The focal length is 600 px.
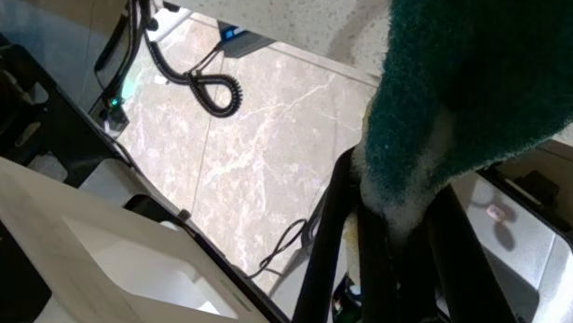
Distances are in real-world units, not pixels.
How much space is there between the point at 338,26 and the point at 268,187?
100.1 cm

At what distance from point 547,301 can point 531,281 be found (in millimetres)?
36

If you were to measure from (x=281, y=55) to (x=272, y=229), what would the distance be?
0.381 m

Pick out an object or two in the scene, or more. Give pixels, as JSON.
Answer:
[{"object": "sponge", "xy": [533, 11]}]

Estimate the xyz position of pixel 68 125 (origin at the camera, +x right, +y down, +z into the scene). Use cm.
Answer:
(-20.4, -3.4, 58.8)

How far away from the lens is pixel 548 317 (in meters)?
0.853

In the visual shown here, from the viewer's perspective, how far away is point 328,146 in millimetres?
1252

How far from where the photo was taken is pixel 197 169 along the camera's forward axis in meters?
1.491

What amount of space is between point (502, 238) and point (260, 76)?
2.241 ft

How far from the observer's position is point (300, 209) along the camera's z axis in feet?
4.250

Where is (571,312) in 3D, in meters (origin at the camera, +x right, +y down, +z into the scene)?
(0.416, 0.218, 0.834)

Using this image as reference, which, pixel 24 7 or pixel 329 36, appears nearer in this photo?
pixel 329 36

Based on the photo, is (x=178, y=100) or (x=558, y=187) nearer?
(x=558, y=187)

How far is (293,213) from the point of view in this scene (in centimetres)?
130.6

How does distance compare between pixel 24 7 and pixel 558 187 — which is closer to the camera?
pixel 558 187

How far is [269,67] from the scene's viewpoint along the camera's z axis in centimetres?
134.5

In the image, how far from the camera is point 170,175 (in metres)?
1.548

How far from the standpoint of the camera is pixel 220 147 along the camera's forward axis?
56.69 inches
